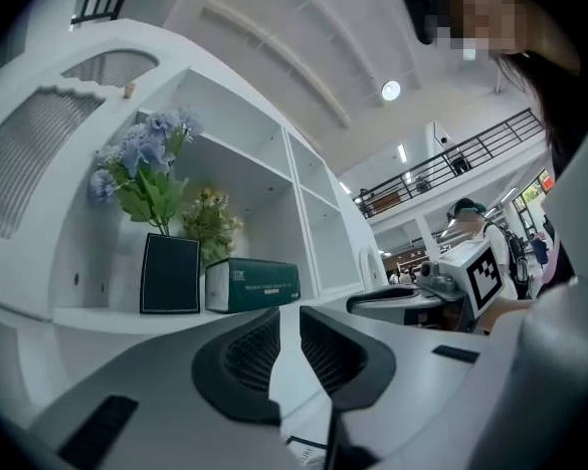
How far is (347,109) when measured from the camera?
4.022 metres

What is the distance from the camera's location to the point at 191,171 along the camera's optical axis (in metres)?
0.301

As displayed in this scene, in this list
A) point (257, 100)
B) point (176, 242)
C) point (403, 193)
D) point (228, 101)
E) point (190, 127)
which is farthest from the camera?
point (403, 193)

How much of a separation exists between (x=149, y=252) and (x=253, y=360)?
222mm

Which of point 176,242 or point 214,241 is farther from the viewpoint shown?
point 214,241

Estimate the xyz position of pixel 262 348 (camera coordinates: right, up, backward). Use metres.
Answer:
(-0.019, -0.072, -0.081)

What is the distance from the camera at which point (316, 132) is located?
4722mm

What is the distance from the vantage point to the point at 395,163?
4606mm

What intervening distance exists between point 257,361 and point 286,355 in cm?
50.6

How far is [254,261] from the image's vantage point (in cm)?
23.8

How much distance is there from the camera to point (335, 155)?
4.983 m

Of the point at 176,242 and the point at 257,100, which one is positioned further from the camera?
the point at 257,100

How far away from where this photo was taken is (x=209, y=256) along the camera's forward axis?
342 millimetres

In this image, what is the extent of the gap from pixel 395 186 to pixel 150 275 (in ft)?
16.910

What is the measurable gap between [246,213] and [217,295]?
0.364m

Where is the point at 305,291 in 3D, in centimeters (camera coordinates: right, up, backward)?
(2.5, -12.8, -33.0)

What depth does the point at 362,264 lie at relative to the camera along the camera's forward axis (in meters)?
1.277

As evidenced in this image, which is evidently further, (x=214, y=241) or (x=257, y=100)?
(x=257, y=100)

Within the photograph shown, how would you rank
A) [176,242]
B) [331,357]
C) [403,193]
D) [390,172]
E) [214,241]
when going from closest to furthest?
1. [331,357]
2. [176,242]
3. [214,241]
4. [403,193]
5. [390,172]

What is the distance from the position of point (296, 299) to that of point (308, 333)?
0.201m

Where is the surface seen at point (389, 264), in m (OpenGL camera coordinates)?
(4.252, -1.314, -6.104)

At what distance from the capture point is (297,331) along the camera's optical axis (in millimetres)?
520

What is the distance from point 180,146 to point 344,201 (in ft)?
5.681
